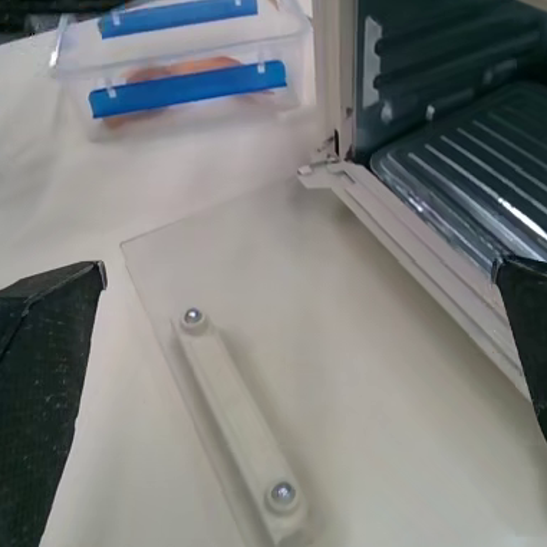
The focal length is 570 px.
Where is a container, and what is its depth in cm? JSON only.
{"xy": [134, 73], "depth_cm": 41.3}
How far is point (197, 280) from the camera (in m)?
0.346
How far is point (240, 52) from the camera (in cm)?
41.9
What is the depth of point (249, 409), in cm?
27.1
